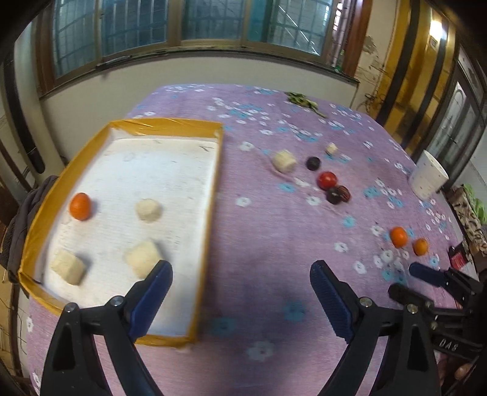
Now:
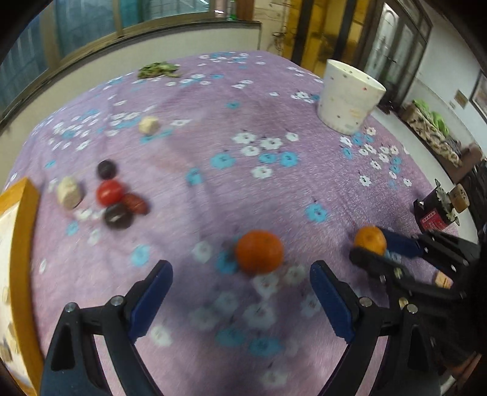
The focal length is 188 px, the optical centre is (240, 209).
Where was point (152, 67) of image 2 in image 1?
[301, 97]
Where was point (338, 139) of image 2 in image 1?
[418, 200]
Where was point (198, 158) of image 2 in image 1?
[364, 184]
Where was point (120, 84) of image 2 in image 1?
[272, 97]
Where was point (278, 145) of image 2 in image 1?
[394, 194]
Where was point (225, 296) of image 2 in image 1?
[385, 253]
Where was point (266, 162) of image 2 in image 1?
[391, 200]
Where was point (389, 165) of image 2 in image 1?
[439, 224]
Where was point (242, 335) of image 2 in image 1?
[391, 274]
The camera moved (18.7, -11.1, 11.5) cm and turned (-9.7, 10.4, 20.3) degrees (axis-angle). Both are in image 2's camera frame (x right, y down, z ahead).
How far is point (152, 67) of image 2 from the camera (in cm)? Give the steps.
Match in image 1: (301, 97)
Lens distortion: too large to triangulate
Depth ≈ 33.7 cm
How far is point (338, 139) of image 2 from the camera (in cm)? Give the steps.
Match in image 1: (418, 200)
Lens distortion: too large to triangulate
Depth ≈ 24.0 cm
